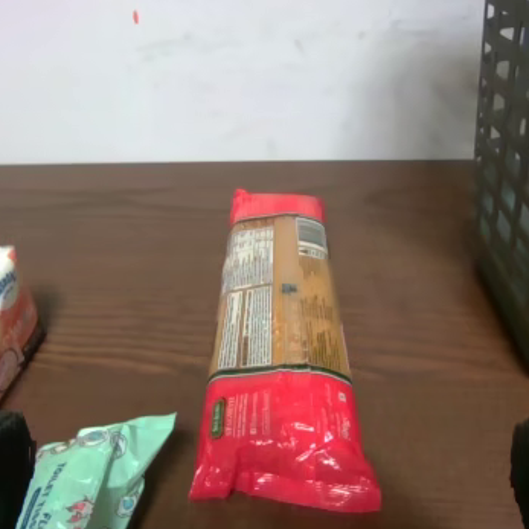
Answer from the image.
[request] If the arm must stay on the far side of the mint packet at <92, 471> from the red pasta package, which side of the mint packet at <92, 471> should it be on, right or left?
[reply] left
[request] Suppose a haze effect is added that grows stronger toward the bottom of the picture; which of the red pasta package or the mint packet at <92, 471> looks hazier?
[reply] the mint packet
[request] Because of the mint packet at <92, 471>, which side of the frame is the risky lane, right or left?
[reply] left
